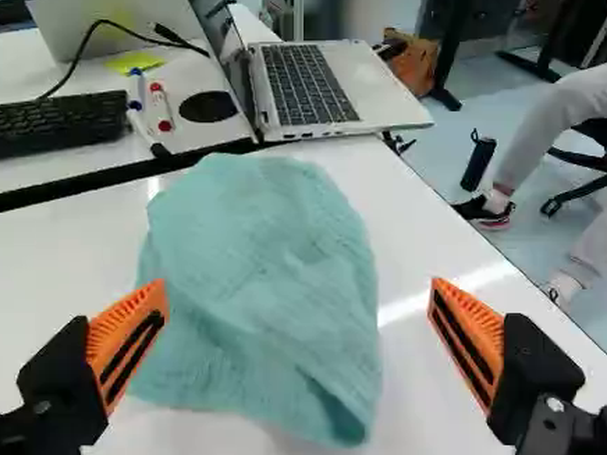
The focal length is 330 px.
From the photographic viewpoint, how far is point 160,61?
1.892 feet

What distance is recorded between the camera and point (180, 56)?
0.59 metres

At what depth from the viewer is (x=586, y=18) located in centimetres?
231.8

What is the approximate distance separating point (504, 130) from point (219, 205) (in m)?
2.07

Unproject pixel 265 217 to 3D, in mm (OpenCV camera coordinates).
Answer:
(-32, -8, 272)

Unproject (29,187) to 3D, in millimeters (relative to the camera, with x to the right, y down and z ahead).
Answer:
(-297, -44, 349)

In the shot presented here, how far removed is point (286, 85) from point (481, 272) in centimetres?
36.2

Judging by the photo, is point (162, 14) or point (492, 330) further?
point (162, 14)

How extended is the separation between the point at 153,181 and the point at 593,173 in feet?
6.67

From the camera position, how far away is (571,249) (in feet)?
3.46

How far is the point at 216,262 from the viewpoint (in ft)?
0.83

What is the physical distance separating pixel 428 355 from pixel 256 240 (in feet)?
0.49

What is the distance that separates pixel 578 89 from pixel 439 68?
3.607ft

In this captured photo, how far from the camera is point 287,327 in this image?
21.1 centimetres

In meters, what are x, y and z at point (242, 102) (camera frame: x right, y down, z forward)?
(-0.071, -0.146, 0.380)

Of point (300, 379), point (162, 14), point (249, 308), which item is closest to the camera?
point (300, 379)

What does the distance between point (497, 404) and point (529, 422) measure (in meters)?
0.02

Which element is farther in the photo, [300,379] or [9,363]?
[9,363]

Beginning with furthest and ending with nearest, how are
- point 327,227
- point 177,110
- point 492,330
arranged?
point 177,110, point 327,227, point 492,330

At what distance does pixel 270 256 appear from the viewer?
0.25m

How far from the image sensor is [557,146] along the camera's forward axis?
1.77m

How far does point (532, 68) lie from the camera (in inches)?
93.77

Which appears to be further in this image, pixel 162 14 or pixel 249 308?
pixel 162 14
